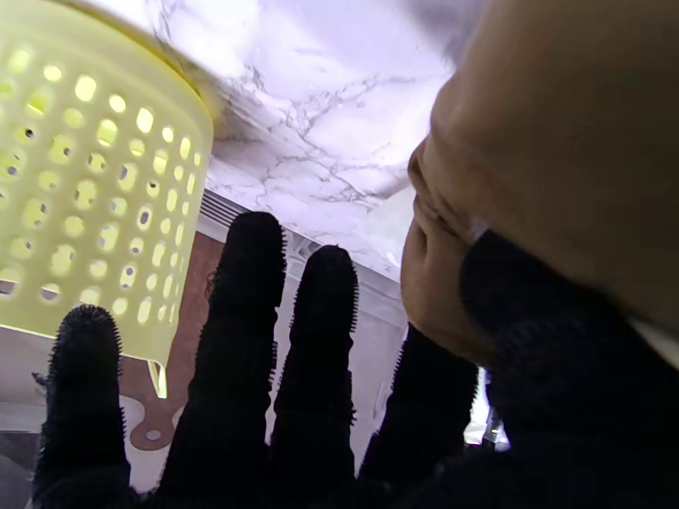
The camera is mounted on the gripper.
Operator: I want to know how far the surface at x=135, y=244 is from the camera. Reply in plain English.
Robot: The depth is 8.2 inches.
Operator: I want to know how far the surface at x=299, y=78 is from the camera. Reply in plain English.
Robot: The depth is 8.6 inches.
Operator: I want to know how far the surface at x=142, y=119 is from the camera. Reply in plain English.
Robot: The depth is 8.2 inches.
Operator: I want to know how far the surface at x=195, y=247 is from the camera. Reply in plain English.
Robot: The depth is 21.3 inches.
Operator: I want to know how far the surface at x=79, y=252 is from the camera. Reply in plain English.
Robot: The depth is 7.1 inches.
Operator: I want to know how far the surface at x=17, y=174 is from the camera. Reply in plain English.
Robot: The depth is 6.6 inches.
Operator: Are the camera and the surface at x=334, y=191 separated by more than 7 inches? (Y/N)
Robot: Y.
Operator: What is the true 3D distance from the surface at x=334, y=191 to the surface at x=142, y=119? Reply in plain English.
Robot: That's roughly 8.2 inches.
